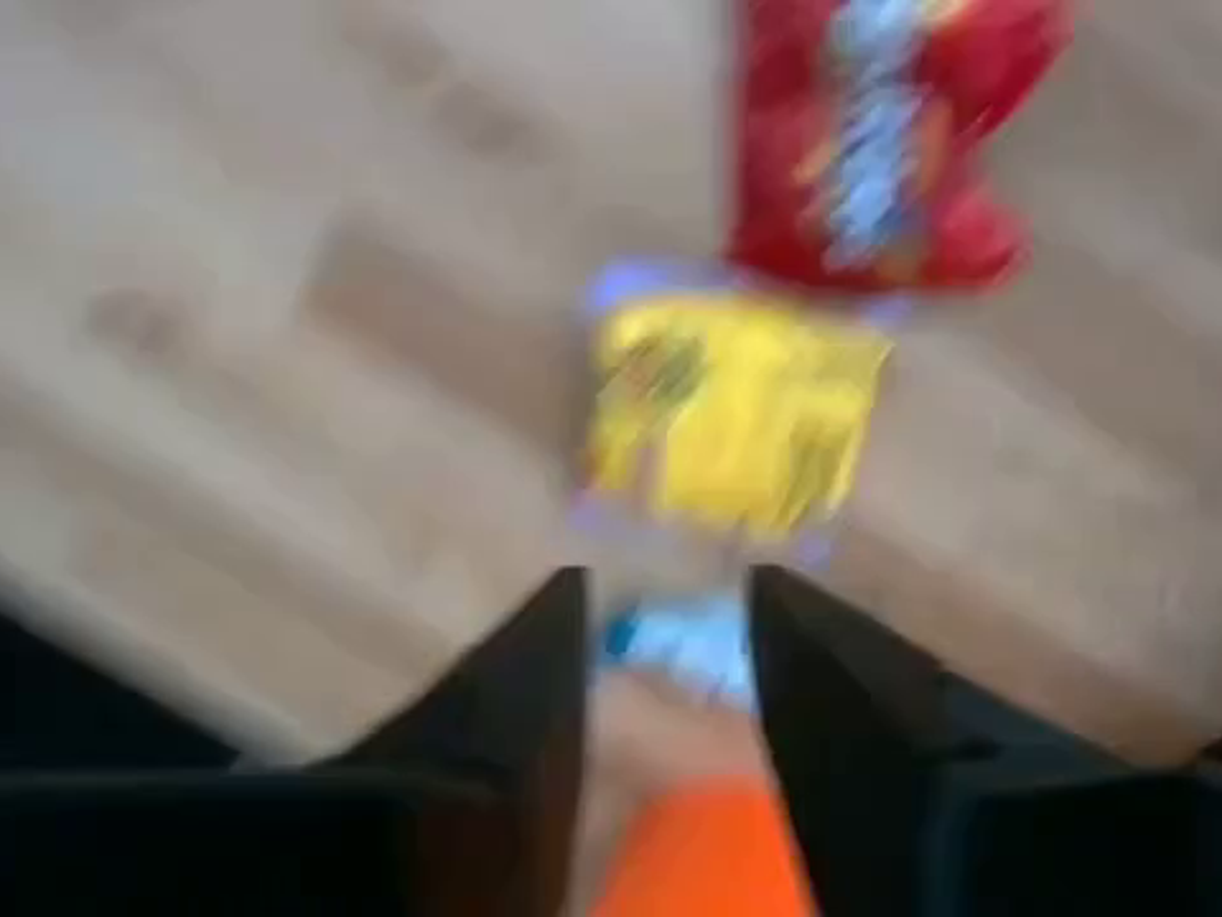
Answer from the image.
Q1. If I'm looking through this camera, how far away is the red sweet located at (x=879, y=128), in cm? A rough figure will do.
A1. About 18 centimeters.

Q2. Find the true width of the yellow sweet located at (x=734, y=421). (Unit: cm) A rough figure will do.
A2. About 7 centimeters.

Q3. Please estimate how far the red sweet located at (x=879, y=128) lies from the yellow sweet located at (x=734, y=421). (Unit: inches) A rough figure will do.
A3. About 3 inches.

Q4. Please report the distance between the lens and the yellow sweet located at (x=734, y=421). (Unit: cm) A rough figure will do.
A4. About 23 centimeters.

